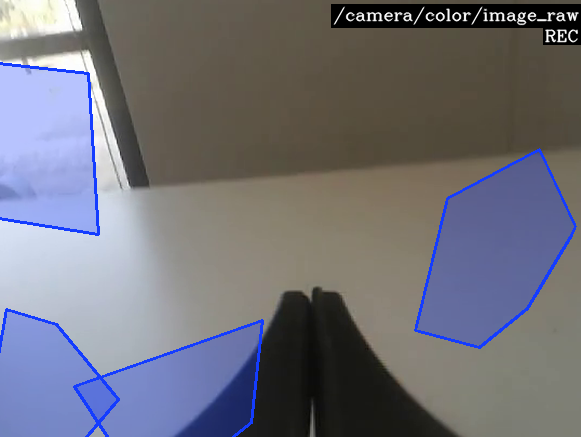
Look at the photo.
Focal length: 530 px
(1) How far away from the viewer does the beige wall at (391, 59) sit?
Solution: About 757 millimetres.
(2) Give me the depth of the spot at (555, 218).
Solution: About 530 millimetres.
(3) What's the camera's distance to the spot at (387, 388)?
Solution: About 80 millimetres.
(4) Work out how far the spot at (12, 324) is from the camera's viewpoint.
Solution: About 474 millimetres.
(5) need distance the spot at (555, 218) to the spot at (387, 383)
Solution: About 514 millimetres.
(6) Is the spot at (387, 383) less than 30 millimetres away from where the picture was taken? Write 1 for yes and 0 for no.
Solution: 0
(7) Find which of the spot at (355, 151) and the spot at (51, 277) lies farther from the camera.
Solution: The spot at (355, 151).
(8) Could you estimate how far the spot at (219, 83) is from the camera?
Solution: About 800 millimetres.
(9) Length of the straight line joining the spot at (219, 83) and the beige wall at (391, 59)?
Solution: About 259 millimetres.
